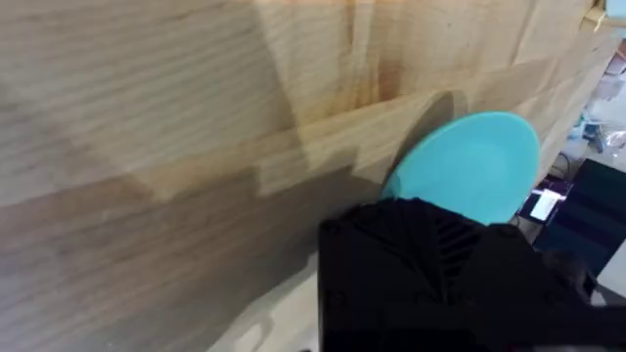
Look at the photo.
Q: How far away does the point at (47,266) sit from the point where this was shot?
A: about 83 millimeters
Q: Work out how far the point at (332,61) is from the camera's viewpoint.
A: about 122 millimeters
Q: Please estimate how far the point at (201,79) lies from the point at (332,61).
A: about 50 millimeters
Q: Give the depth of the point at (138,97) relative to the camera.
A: about 81 millimeters
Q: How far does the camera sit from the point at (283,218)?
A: about 145 millimeters
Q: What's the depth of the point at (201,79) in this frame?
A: about 90 millimeters
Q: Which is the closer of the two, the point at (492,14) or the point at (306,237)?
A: the point at (306,237)
